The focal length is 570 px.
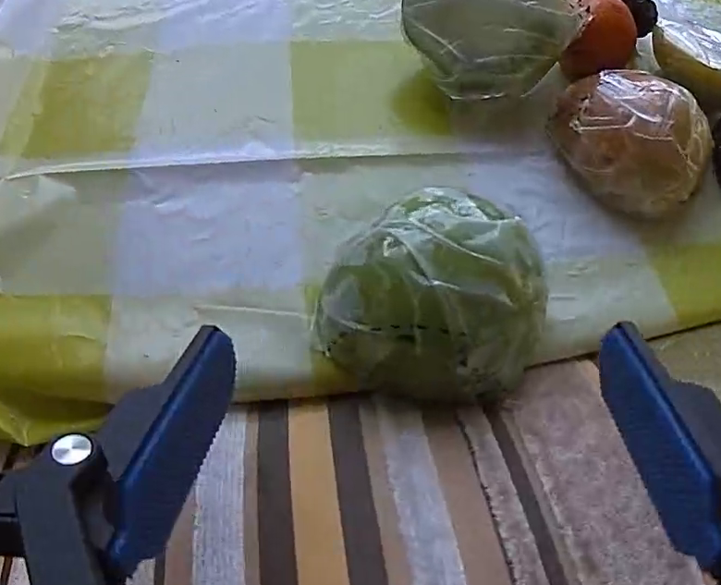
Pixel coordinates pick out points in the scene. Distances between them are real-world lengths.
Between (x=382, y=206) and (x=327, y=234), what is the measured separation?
20mm

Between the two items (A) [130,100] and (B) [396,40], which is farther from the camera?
(B) [396,40]

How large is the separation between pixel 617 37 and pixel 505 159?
0.073 m

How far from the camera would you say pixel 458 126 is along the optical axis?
7.75 inches

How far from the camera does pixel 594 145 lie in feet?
0.571

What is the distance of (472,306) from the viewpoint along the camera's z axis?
0.427ft

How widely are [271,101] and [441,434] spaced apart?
0.427 feet

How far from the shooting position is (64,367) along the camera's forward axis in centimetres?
14.3

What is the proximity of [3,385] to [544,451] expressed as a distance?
5.78 inches

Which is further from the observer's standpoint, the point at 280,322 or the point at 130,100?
the point at 130,100

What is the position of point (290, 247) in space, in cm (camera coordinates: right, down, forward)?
(-2.1, -1.3, 16.9)

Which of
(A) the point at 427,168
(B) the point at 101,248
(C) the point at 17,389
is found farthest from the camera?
(A) the point at 427,168

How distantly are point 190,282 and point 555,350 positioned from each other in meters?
0.107

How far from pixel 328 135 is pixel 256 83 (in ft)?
0.126

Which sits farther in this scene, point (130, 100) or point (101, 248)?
point (130, 100)

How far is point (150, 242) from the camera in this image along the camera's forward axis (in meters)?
0.166

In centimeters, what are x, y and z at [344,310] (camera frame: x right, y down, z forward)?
(-0.4, 0.5, 14.1)

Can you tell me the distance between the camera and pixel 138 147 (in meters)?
0.183

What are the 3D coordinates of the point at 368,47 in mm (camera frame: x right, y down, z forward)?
(2, -99, 215)

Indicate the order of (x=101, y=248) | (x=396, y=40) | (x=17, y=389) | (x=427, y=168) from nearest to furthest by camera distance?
(x=17, y=389)
(x=101, y=248)
(x=427, y=168)
(x=396, y=40)

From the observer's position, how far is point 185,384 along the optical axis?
0.098 metres

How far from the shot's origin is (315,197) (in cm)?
17.8

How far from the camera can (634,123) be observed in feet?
0.542
